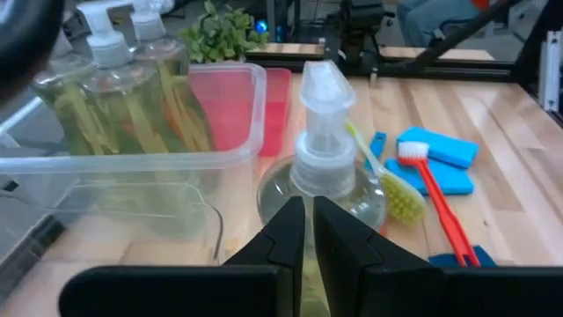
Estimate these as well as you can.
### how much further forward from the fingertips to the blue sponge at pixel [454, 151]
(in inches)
10.7 inches

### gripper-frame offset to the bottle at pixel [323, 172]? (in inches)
right 0.2 inches, up 0.5 inches, forward 0.2 inches

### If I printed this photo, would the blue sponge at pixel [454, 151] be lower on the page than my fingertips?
no

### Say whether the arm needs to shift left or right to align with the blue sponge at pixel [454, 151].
right

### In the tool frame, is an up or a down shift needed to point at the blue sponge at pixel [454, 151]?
down

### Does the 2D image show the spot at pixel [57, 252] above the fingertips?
no

